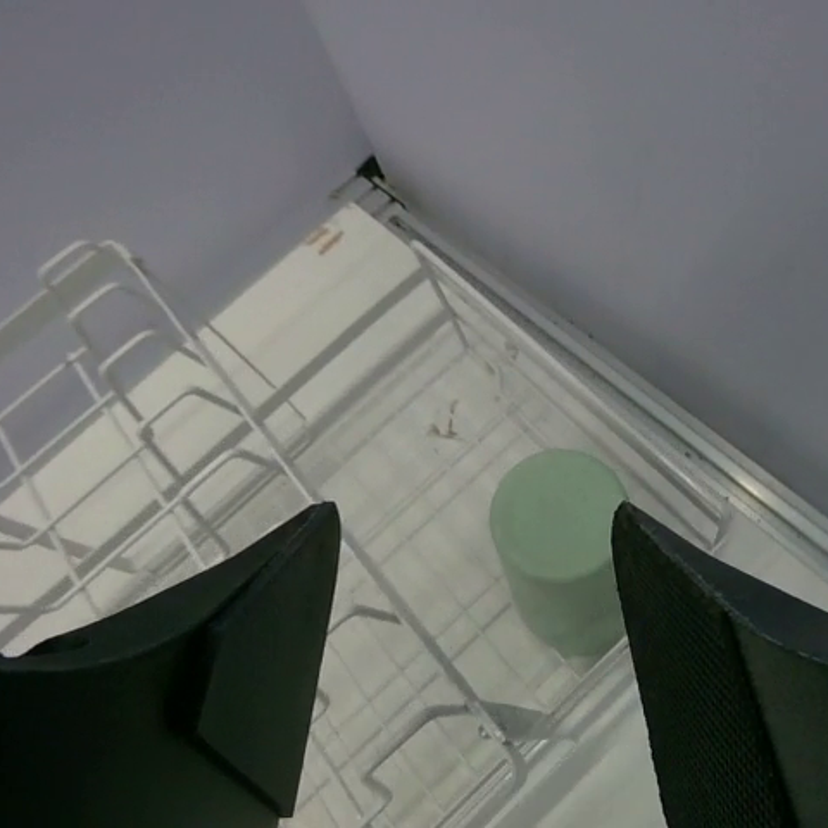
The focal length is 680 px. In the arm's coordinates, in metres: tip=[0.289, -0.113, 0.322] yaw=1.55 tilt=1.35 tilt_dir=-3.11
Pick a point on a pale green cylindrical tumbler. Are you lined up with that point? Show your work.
Pale green cylindrical tumbler: at (554, 504)
Where the gripper would land, going straight down: (611, 673)
Gap right in the picture ~ -0.003 m
Gap up in the picture ~ 0.050 m
Picture right, in the arm's axes = (cos(yaw), sin(yaw)) = (cos(1.55), sin(1.55)) = (0.021, 1.000)
Picture up, in the arm's axes = (-sin(yaw), cos(yaw)) = (-1.000, 0.021)
Move = gap right * picture right + gap up * picture up = -0.003 * (0.021, 1.000) + 0.050 * (-1.000, 0.021) = (-0.050, -0.002) m
Goal = tip + move = (0.289, -0.113) + (-0.050, -0.002) = (0.239, -0.115) m
Distance to move = sqrt((-0.050)**2 + (-0.002)**2) = 0.050 m
Lined up (within 0.02 m)? 0.050 >= 0.02, so no
